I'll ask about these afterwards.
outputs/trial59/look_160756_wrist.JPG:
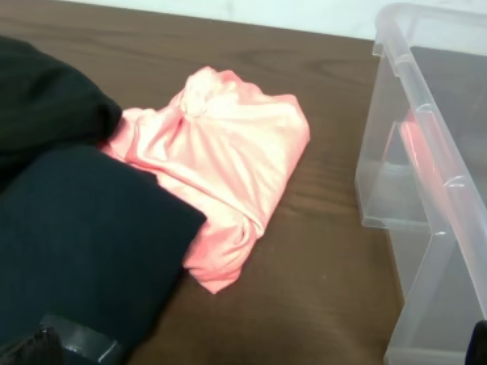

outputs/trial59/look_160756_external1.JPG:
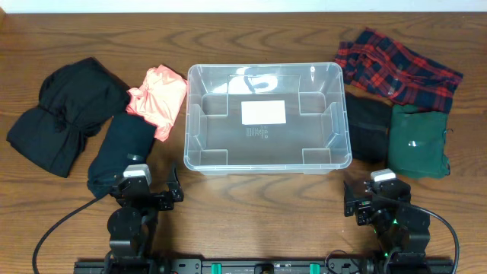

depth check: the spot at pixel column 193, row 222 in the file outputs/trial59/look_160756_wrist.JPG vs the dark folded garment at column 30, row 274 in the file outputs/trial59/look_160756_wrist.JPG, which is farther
The spot at pixel column 193, row 222 in the file outputs/trial59/look_160756_wrist.JPG.

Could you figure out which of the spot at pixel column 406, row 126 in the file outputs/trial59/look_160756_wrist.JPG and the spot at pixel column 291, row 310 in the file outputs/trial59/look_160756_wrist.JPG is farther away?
The spot at pixel column 291, row 310 in the file outputs/trial59/look_160756_wrist.JPG.

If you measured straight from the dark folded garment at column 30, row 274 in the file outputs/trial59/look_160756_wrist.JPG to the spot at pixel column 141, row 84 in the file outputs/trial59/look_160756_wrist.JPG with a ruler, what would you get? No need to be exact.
265 millimetres.

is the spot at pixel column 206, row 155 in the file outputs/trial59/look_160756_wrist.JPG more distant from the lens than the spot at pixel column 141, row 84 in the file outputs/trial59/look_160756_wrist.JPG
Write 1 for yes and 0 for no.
0

